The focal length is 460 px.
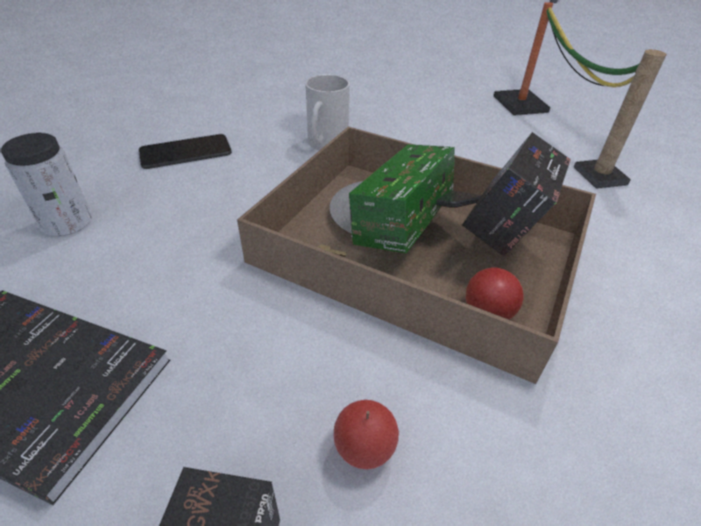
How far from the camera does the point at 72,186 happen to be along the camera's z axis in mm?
649

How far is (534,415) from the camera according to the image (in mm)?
485

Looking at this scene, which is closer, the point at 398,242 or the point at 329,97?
the point at 398,242

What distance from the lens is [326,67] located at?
46.64 inches

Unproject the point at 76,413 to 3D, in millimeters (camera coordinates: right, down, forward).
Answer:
(-268, 147, 455)

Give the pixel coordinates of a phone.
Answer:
(184, 151)

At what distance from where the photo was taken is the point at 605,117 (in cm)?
101.3

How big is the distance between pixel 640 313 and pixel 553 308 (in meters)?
0.112

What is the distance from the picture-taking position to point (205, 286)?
61.1cm

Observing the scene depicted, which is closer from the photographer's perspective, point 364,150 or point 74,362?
point 74,362

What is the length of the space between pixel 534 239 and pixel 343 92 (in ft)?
1.331

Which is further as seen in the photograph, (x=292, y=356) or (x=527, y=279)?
(x=527, y=279)

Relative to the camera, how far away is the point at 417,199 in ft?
1.798

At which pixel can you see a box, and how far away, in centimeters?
(400, 197), 51.6 centimeters

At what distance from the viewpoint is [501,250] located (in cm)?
55.6

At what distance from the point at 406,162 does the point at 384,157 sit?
177 millimetres

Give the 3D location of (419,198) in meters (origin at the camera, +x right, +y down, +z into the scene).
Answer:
(0.082, -0.077, 0.553)

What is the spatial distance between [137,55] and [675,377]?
133.6cm

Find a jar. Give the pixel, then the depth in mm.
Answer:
(46, 183), 617 mm

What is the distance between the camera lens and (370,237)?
55.4 centimetres
